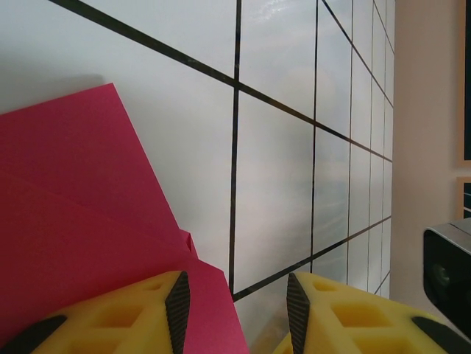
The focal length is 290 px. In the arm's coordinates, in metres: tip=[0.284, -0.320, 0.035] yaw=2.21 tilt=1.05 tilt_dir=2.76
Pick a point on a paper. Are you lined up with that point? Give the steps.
Paper: pixel (89, 222)
Where the gripper would land if lowered straight down: (196, 274)
Gap right in the picture ≈ -0.038 m
Gap up in the picture ≈ 0.022 m
Picture right, in the arm's axes = (cos(yaw), sin(yaw)) = (cos(2.21), sin(2.21)) = (-0.597, 0.803)
Picture up, in the arm's axes = (-sin(yaw), cos(yaw)) = (-0.803, -0.597)
Move = gap right · picture right + gap up · picture up = -0.038 · (-0.597, 0.803) + 0.022 · (-0.803, -0.597) = (0.005, -0.044) m
Target = tip + move = (0.284, -0.320) + (0.005, -0.044) = (0.289, -0.364) m
Length of the move = √(0.005² + (-0.044)²) = 0.044 m
Lined up (within 0.02 m)? 0.044 ≥ 0.02, so no
